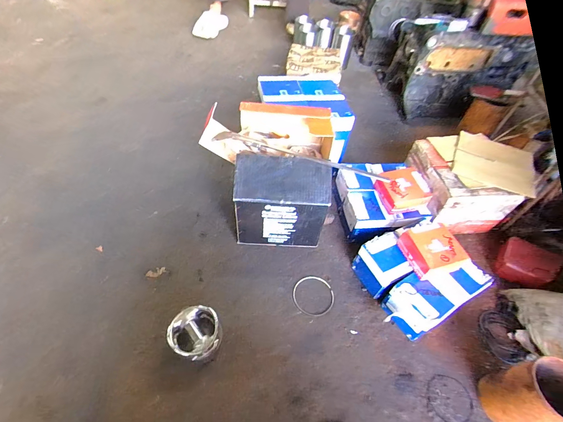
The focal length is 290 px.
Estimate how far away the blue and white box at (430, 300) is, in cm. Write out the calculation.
Endpoints: (385, 321), (469, 259)
Real size ≈ 23.4 cm
Size in the image = sqrt((469 - 385)^2 + (321 - 259)^2) = 104 px
Distance = focal length * real size / size in the image = 290 * 23.4 / 104 = 65.2 cm
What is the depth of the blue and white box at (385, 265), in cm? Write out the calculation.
Endpoints: (357, 279), (402, 252)
Real size ≈ 12.5 cm
Size in the image = sqrt((402 - 357)^2 + (279 - 252)^2) = 52 px
Distance = focal length * real size / size in the image = 290 * 12.5 / 52 = 69.7 cm
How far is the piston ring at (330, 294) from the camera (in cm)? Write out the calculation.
Endpoints: (291, 296), (334, 296)
Real size ≈ 10.3 cm
Size in the image = 334 - 291 = 43 px
Distance = focal length * real size / size in the image = 290 * 10.3 / 43 = 69.5 cm
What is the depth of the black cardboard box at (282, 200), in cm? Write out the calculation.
Endpoints: (232, 200), (331, 200)
Real size ≈ 24.4 cm
Size in the image = 331 - 232 = 99 px
Distance = focal length * real size / size in the image = 290 * 24.4 / 99 = 71.5 cm
